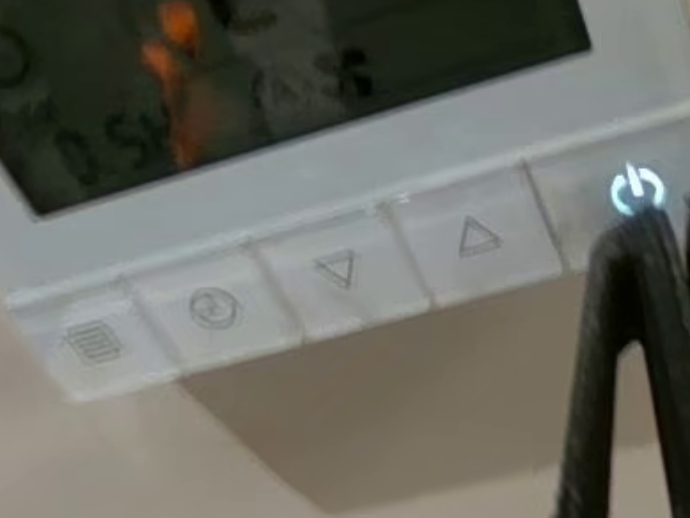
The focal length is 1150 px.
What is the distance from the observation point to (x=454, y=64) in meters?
0.111

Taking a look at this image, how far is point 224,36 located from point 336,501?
78 millimetres

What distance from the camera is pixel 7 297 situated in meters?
0.133

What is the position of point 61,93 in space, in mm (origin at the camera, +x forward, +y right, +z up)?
(119, -27, 16)

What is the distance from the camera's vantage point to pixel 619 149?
0.369ft

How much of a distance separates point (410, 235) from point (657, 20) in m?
0.034

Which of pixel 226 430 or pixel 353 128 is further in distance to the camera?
pixel 226 430

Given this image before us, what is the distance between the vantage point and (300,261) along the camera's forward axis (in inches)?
4.94

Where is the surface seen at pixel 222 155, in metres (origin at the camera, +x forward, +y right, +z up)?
(0.120, -0.012, 0.010)

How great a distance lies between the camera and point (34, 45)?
0.382ft

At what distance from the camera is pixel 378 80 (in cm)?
11.3

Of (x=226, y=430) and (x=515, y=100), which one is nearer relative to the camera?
(x=515, y=100)

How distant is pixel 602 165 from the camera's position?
114 millimetres

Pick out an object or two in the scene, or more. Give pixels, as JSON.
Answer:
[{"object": "power button", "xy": [635, 188]}]

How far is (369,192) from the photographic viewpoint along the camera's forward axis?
0.120 m

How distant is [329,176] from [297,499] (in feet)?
0.211

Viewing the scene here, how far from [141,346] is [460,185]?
42 mm
